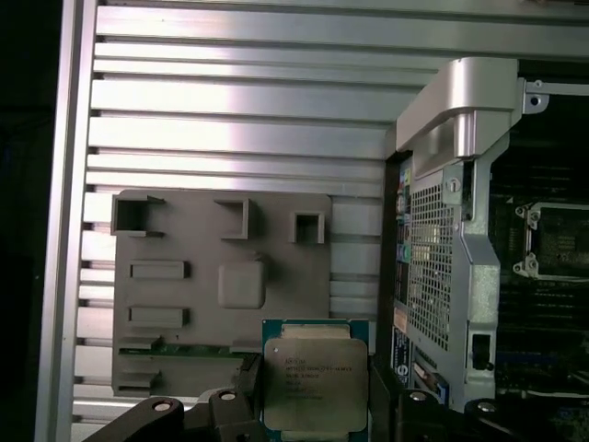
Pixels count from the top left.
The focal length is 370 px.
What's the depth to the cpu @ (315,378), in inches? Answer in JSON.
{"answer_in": 5.9}
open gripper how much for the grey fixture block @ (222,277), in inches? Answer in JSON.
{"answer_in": 1.1}
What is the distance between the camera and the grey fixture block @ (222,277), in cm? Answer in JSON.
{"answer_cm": 23.0}
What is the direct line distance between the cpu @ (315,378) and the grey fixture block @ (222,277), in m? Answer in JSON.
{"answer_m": 0.101}
